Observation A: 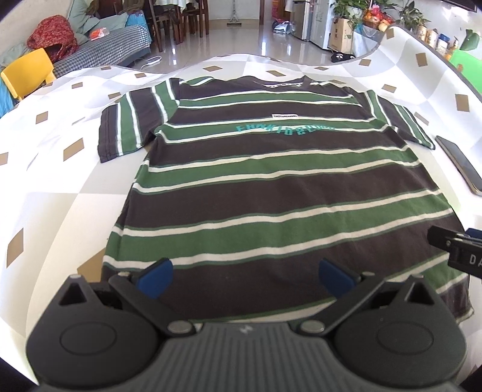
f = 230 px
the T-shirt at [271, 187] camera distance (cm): 21.8
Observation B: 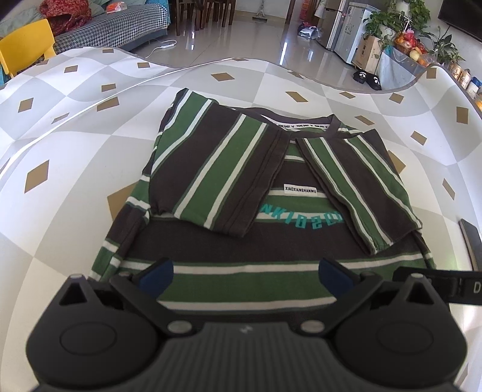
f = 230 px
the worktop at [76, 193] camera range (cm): 20.1
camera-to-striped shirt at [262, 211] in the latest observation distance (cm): 21.6
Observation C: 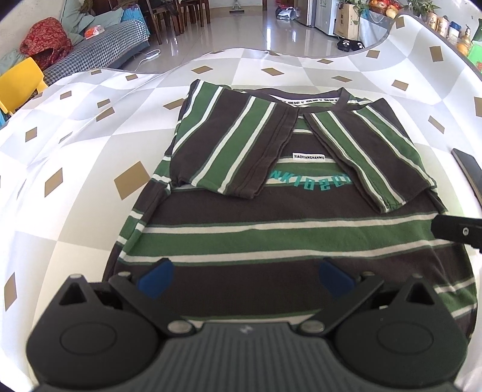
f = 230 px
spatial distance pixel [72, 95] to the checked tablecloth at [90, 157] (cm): 48.1
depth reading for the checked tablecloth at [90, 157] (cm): 28.0
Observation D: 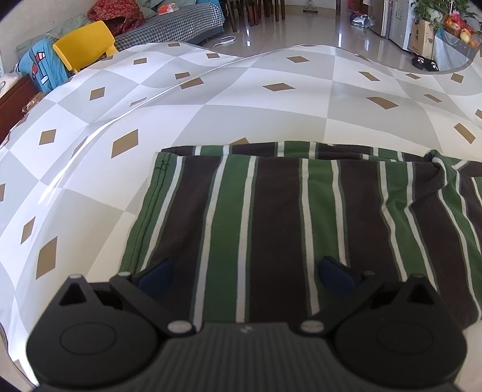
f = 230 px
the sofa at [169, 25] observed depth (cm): 98.1
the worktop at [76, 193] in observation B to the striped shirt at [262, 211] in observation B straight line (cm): 21.0
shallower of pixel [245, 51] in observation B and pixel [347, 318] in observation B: pixel [347, 318] in observation B
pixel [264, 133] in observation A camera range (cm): 27.9
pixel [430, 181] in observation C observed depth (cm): 20.6
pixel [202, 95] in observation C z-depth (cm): 29.2
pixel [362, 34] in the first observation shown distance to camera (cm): 129.4
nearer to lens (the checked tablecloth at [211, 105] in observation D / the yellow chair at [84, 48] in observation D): checked tablecloth
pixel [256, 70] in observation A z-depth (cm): 52.5
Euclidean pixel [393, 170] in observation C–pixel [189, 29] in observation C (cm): 302.4
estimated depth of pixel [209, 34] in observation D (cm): 143.1
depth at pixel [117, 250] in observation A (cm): 16.9
